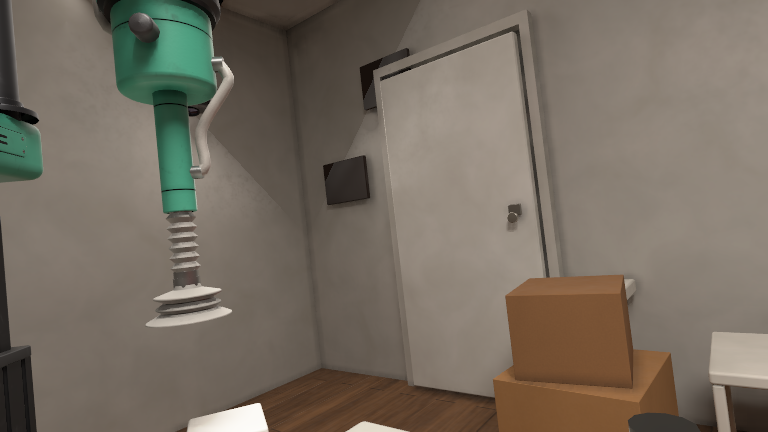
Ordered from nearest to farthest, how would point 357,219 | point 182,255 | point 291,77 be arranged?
point 182,255, point 357,219, point 291,77

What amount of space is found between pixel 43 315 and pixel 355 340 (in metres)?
1.857

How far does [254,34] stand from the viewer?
3290 millimetres

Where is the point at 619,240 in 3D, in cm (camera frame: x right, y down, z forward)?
(114.2, 11.9, 213.6)

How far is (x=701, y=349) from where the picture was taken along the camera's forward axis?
6.415ft

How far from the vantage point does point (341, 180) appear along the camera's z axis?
10.407ft

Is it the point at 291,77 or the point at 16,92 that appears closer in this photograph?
the point at 16,92

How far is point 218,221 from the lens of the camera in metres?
2.894

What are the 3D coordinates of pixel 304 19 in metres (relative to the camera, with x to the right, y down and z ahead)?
(-0.613, -1.514, 3.397)

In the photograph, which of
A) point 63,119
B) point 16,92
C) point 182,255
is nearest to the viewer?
point 182,255

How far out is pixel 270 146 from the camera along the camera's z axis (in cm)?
329.6

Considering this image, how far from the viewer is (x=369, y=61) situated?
3.032 metres

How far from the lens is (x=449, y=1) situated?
264.0 cm

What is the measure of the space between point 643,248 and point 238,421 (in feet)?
7.340

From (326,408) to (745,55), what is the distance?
2705 mm

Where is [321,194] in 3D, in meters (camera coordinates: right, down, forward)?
(-0.478, -0.165, 3.374)

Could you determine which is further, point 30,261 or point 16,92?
point 30,261

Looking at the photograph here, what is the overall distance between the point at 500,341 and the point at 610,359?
3.730 ft

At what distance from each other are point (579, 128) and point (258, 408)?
2290mm

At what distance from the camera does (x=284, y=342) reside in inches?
126.16

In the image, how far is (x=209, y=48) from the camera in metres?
0.252

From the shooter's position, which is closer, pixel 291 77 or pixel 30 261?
pixel 30 261

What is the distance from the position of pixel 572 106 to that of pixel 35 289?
277.7cm
